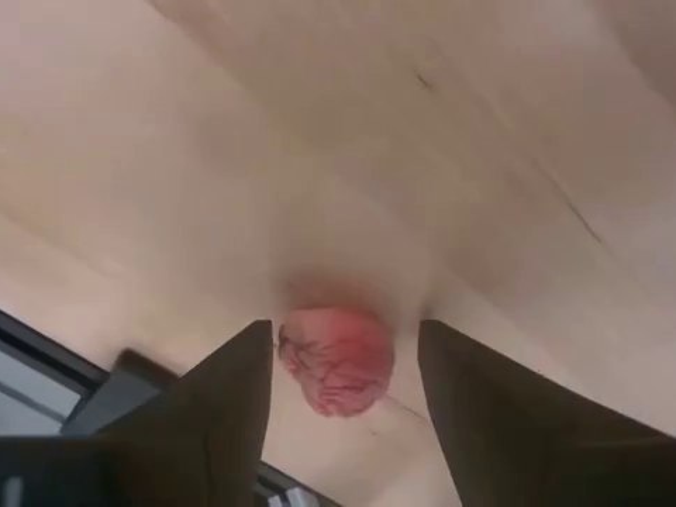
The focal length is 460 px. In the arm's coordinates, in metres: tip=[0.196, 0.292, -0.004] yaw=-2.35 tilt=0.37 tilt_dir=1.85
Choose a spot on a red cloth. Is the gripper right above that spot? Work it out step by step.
Red cloth: at (335, 351)
Going straight down, the gripper lands at: (353, 335)
Gap right in the image ≈ -0.003 m
Gap up in the image ≈ 0.003 m
Image right, in the arm's axes = (cos(yaw), sin(yaw)) = (cos(-2.35), sin(-2.35)) = (-0.703, -0.711)
Image up, in the arm's axes = (-sin(yaw), cos(yaw)) = (0.711, -0.703)
Move = gap right · image right + gap up · image up = -0.003 · (-0.703, -0.711) + 0.003 · (0.711, -0.703) = (0.004, 0.000) m
Goal = tip + move = (0.196, 0.292) + (0.004, 0.000) = (0.200, 0.292) m
Length of the move = √(0.004² + 0.000²) = 0.004 m
Lined up (within 0.02 m)? 0.004 < 0.02, so yes
